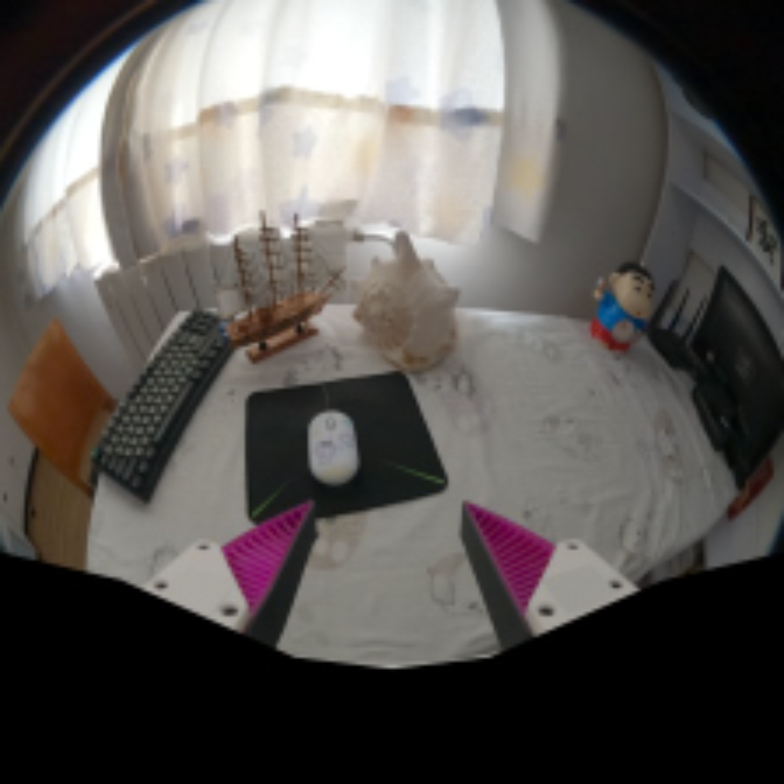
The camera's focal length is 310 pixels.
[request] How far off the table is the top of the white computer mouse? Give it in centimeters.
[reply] 3.5 centimeters
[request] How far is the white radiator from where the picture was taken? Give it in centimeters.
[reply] 63.3 centimeters
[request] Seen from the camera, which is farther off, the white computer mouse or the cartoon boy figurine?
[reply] the cartoon boy figurine
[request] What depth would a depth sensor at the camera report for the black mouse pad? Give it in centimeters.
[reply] 39.7 centimeters
